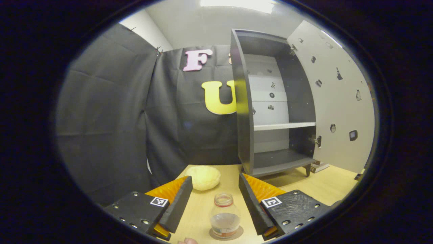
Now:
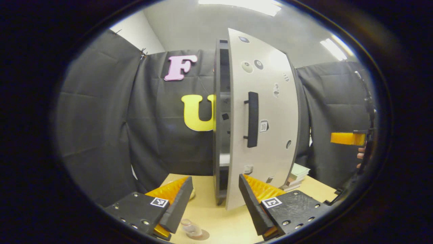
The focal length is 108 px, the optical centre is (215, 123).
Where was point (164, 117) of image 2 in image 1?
[184, 103]
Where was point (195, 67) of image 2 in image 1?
[211, 59]
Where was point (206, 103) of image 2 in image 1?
[226, 88]
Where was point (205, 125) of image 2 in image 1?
[227, 108]
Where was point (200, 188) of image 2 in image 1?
[224, 176]
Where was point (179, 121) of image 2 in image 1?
[200, 105]
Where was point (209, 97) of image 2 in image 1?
[228, 82]
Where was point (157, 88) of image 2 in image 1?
[177, 78]
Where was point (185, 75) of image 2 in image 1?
[203, 66]
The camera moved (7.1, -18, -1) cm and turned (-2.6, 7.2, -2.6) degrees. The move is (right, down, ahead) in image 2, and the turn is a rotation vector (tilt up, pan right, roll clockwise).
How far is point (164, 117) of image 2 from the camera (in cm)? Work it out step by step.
Match in image 1: (184, 103)
Lens distortion: too large to triangulate
Estimated depth ≈ 79.3 cm
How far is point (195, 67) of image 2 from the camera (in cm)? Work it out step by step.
Match in image 1: (211, 59)
Lens distortion: too large to triangulate
Estimated depth ≈ 88.6 cm
